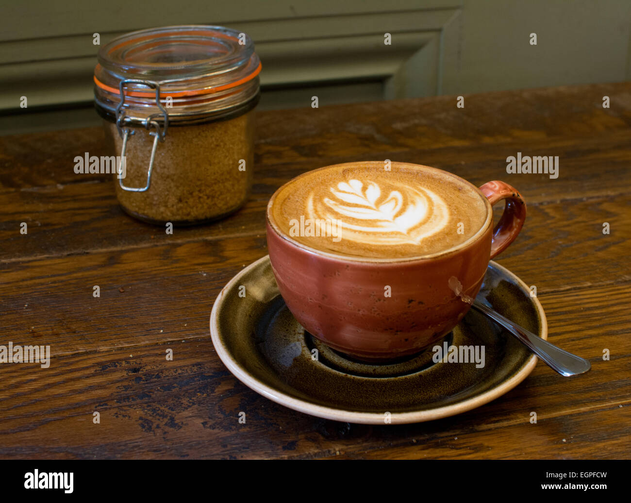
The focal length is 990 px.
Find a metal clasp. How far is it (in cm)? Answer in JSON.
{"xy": [145, 123], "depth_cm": 57.1}
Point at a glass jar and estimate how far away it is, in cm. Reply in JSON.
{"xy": [179, 120], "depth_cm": 57.8}
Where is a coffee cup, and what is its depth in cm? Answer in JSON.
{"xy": [384, 252], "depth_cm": 43.9}
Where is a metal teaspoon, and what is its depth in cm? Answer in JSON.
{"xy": [539, 344], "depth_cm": 45.1}
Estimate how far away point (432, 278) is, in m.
0.429
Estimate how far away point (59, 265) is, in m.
0.566
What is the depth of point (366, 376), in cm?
45.8
